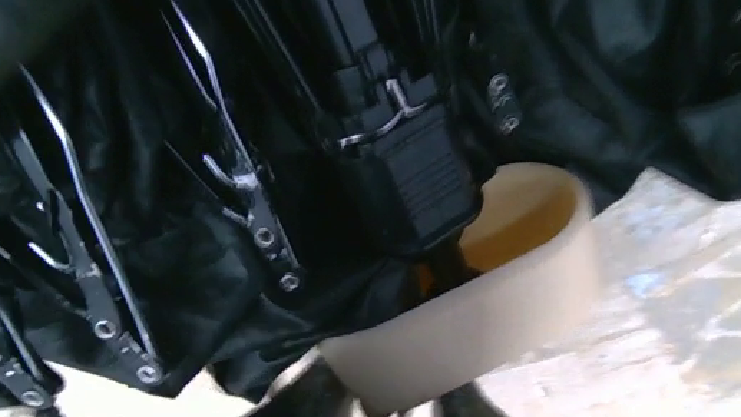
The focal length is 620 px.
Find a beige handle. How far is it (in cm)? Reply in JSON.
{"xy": [406, 360], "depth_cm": 11.0}
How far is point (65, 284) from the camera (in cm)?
9.7
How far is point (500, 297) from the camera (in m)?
0.105
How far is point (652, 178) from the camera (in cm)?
12.7
